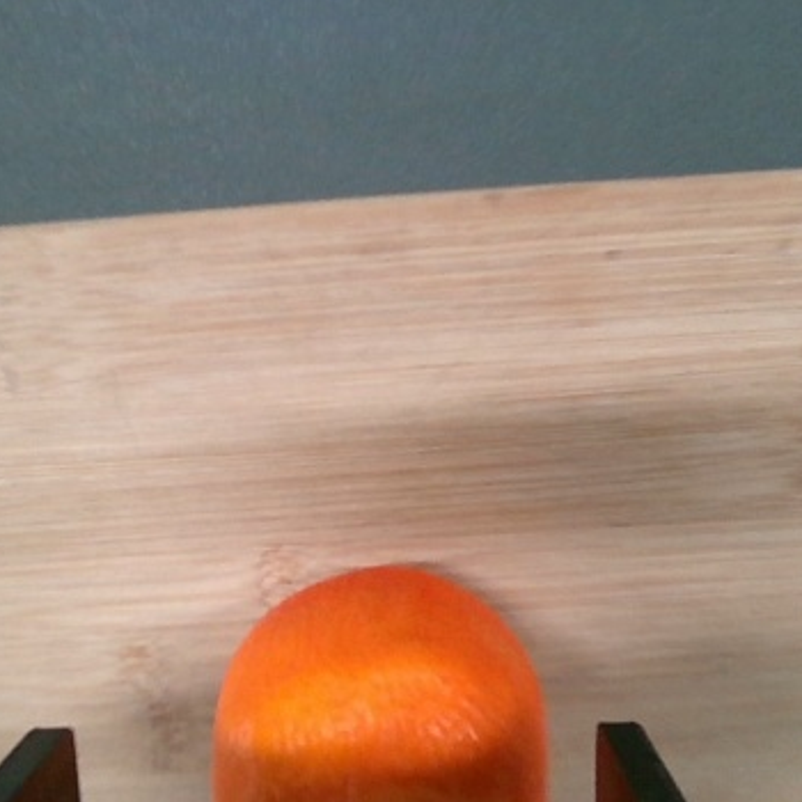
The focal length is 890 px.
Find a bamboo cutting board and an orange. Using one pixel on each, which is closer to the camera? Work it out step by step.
Bamboo cutting board: pixel (748, 436), depth: about 19.1 cm
Orange: pixel (381, 718), depth: about 15.3 cm
Compare the depths: 15.3 < 19.1
Closer: orange
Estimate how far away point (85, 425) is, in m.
0.195
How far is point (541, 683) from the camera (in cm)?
20.7
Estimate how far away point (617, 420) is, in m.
0.191
